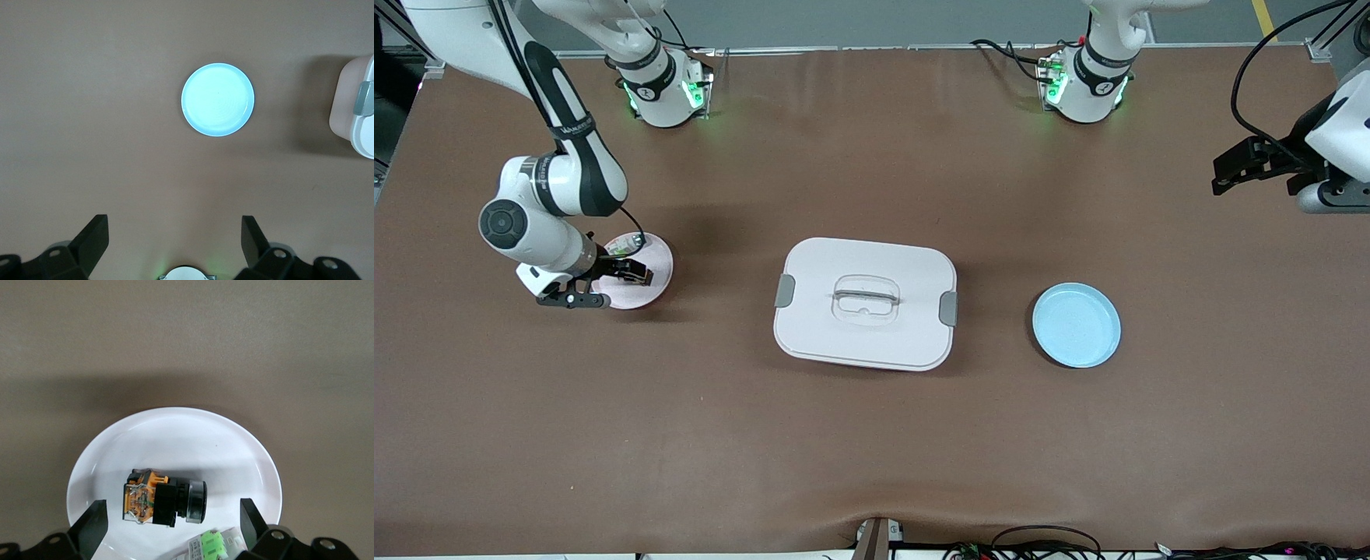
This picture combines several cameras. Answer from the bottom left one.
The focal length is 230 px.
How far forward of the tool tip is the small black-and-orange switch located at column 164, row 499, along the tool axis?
1.6 cm from the fingertips.
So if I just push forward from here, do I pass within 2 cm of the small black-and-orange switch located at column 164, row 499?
Yes
